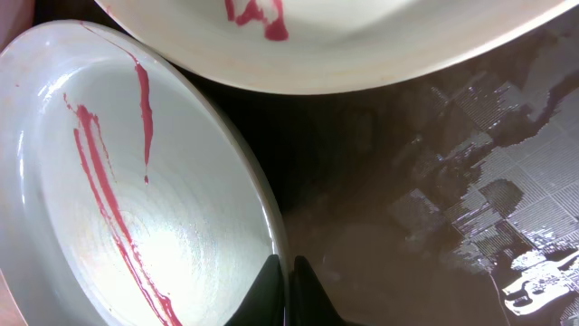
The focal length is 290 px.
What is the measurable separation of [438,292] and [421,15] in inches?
3.67

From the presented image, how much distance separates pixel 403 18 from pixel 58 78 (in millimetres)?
146

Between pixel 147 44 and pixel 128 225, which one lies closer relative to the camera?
pixel 147 44

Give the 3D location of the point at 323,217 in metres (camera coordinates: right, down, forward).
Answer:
(0.014, 0.022, 0.115)

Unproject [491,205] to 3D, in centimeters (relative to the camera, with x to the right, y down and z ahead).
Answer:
(6.3, 1.3, 9.0)

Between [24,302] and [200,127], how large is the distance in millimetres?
158

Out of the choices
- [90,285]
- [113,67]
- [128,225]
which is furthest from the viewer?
[90,285]

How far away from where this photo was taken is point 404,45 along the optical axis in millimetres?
79

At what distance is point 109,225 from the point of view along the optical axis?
15.1 cm

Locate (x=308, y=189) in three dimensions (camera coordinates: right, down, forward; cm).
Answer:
(0.8, 1.1, 11.3)

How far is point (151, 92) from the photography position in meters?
0.118

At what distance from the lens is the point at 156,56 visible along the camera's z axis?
10.3cm

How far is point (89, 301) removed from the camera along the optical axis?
17.4 cm

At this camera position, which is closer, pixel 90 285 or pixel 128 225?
pixel 128 225

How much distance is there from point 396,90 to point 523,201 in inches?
1.96

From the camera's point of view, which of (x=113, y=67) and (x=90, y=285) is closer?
(x=113, y=67)

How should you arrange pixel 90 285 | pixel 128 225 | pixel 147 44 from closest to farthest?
pixel 147 44, pixel 128 225, pixel 90 285

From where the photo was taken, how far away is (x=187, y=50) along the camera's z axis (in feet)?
0.325

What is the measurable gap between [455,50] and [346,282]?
94 millimetres

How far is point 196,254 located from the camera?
133 millimetres

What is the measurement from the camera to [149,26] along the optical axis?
0.100 m

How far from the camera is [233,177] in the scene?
0.376 ft

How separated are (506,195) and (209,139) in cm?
10.1
